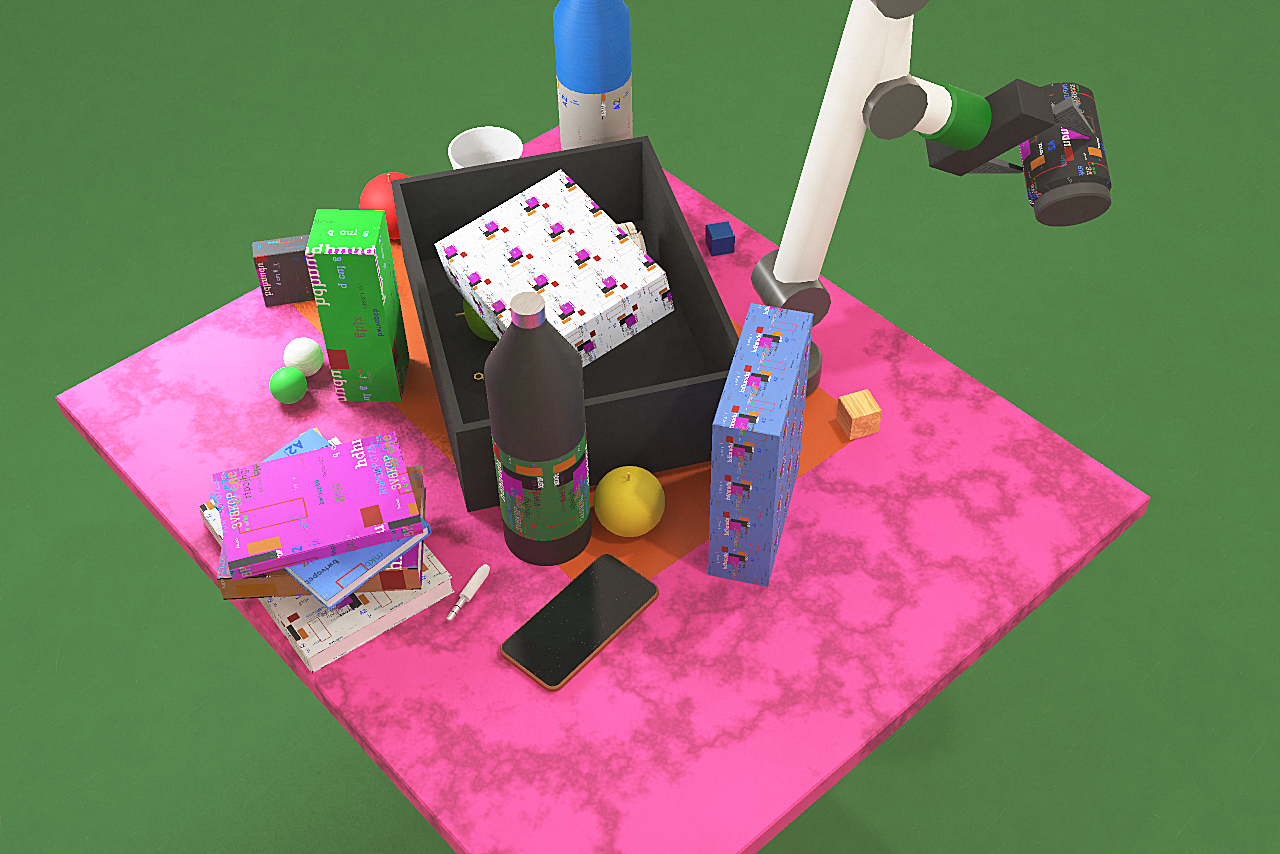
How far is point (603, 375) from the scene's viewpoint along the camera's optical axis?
1.715 meters

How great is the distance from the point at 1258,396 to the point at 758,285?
1.550m

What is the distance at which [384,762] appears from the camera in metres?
1.398

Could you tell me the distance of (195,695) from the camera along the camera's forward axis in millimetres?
2411

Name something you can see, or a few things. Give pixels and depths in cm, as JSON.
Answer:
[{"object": "book", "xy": [315, 505], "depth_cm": 148.6}, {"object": "ball", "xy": [304, 356], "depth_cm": 169.4}]

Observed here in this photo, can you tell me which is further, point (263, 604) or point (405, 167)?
point (405, 167)

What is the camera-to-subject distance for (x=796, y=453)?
156.2cm

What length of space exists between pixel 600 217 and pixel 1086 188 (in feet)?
1.632

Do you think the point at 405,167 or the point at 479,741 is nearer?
the point at 479,741

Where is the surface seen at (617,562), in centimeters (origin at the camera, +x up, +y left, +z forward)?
(-13.3, 2.2, 153.3)

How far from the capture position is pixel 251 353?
175.0cm

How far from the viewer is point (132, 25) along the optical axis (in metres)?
3.669

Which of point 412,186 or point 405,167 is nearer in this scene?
point 412,186

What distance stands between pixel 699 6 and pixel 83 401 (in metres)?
2.332

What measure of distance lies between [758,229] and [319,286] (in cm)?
168.2

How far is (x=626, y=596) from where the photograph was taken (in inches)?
59.26

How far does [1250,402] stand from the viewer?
9.188 feet

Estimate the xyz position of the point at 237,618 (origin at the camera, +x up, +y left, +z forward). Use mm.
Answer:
(-307, 645, 2509)
